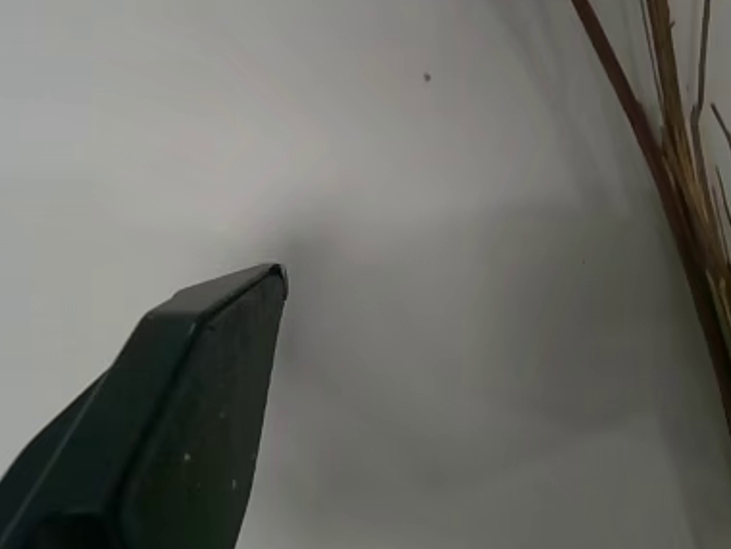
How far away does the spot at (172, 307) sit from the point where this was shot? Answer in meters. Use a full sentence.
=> From where the picture was taken, the spot at (172, 307) is about 0.084 meters away.
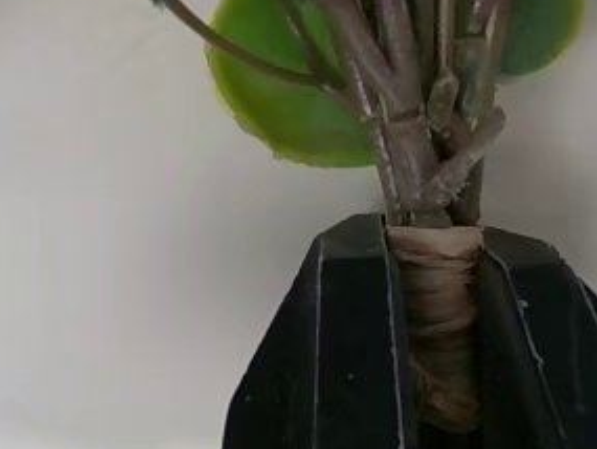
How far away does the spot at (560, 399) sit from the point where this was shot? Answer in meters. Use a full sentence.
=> From where the picture was taken, the spot at (560, 399) is about 0.066 meters away.
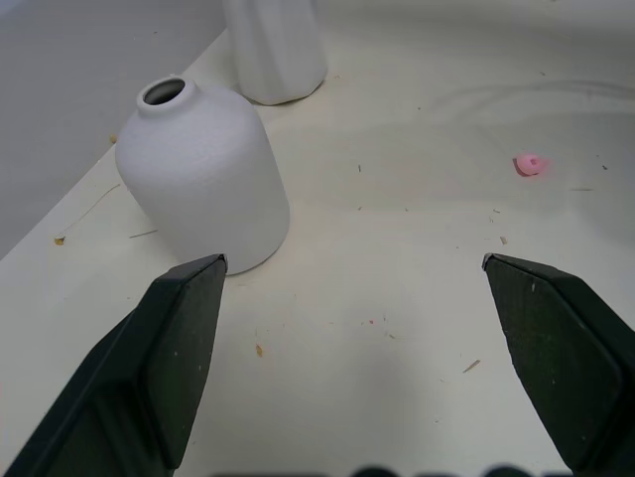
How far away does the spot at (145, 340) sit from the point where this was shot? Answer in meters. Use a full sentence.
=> From where the picture was taken, the spot at (145, 340) is about 0.064 meters away.
